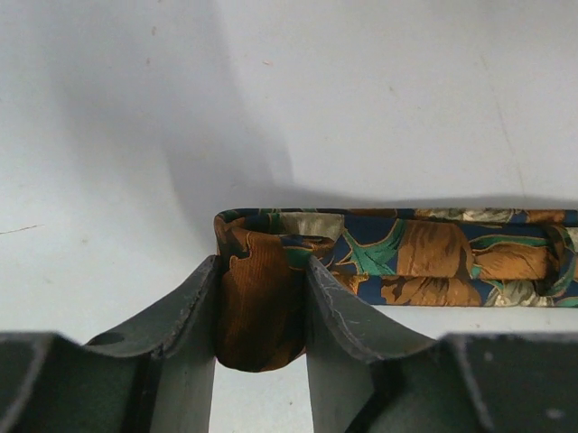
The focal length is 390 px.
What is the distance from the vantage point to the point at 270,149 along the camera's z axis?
20.1 centimetres

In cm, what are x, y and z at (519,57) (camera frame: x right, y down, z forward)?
(14.2, -9.8, 24.6)

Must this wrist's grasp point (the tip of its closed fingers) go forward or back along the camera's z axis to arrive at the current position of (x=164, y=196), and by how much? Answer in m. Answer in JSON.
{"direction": "forward", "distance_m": 0.037}

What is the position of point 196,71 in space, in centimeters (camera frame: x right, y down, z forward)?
(-4.6, -7.1, 18.8)

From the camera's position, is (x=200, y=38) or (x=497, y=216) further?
(x=497, y=216)

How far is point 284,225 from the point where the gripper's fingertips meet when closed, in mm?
38

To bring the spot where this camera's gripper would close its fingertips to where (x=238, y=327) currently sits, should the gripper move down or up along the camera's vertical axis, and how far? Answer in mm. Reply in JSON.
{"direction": "down", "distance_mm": 19}

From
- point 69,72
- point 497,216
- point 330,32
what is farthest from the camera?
point 497,216

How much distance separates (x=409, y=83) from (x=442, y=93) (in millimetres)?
22

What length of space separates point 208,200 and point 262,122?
4.9 cm

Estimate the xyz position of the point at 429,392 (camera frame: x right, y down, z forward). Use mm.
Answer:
(16, 20, 44)

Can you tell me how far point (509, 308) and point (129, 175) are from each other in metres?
0.24

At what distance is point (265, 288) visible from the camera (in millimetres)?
128

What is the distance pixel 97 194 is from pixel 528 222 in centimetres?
23.9

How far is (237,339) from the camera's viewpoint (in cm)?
12.9

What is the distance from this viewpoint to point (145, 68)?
0.18 meters

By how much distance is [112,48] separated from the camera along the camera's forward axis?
176mm

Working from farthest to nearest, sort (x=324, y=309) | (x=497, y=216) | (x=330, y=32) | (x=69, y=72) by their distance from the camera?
(x=497, y=216)
(x=330, y=32)
(x=69, y=72)
(x=324, y=309)

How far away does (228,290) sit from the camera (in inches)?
5.05

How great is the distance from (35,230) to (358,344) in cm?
16.4

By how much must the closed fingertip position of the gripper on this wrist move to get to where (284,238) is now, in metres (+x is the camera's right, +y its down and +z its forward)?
(0.009, -0.010, -0.013)

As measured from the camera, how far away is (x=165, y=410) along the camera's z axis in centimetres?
6.4

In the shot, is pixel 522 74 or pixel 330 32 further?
pixel 522 74

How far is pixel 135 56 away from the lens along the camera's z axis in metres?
0.18

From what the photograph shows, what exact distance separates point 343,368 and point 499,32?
0.813 ft

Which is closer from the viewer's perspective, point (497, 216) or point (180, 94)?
point (180, 94)

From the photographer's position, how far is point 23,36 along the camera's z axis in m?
0.17
